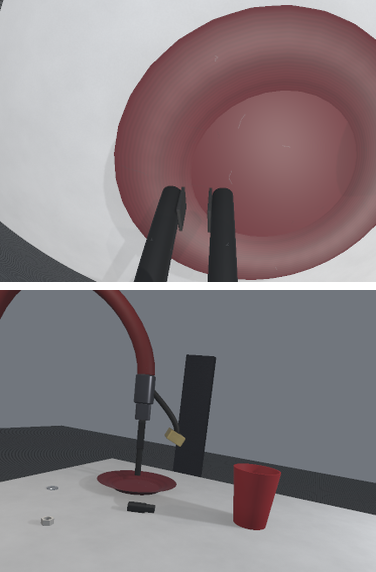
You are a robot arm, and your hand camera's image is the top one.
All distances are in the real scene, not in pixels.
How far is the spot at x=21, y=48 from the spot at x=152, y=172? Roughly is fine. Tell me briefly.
Roughly 113 millimetres.
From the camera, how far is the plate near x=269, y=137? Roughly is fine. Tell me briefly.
That's 105 millimetres.
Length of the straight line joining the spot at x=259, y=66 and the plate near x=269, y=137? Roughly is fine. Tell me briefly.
About 37 millimetres apart.
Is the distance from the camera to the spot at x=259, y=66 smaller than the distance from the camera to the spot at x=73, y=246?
yes
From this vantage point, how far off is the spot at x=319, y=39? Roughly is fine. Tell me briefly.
It's roughly 74 millimetres from the lens.
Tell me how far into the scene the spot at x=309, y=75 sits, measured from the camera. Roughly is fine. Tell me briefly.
Around 86 millimetres.
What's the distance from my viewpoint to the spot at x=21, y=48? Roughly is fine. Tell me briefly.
The spot at x=21, y=48 sits about 104 millimetres away.
